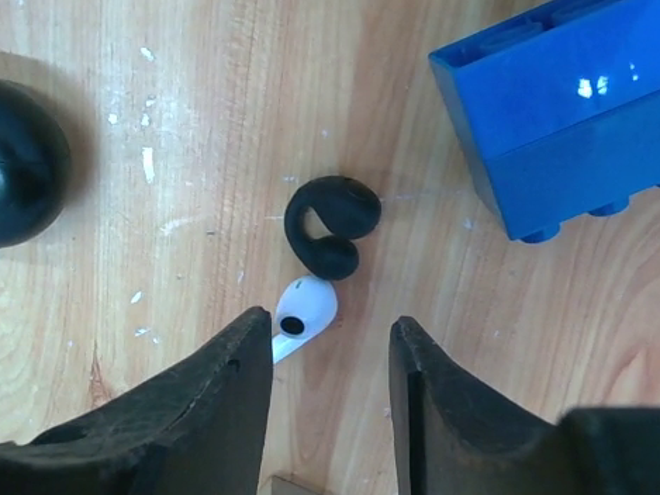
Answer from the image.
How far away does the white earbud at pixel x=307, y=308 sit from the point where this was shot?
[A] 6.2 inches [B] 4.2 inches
[A]
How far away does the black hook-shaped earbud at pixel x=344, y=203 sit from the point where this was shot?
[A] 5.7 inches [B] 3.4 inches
[A]
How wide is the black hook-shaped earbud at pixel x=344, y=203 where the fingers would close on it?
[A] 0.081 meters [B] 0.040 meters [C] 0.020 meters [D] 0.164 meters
[C]
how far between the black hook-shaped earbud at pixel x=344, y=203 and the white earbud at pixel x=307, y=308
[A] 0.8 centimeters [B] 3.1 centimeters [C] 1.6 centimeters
[B]
